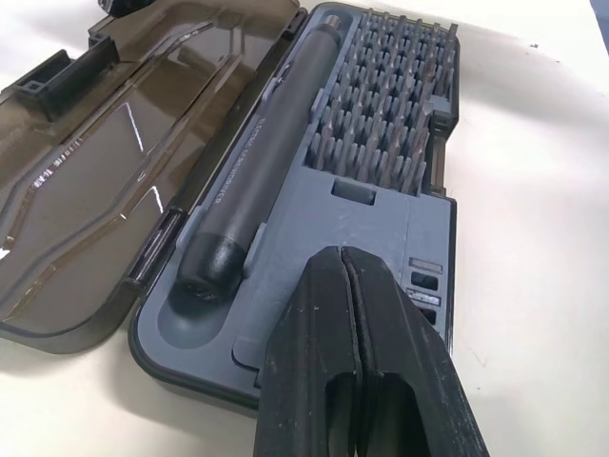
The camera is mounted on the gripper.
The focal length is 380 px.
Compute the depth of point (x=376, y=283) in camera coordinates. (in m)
0.073 metres
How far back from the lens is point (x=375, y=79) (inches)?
6.5 inches
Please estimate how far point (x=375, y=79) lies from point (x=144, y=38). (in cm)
11.6 centimetres
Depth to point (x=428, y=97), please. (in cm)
16.2 centimetres
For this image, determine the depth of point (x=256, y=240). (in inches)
3.9 inches
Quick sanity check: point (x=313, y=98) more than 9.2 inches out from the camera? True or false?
False
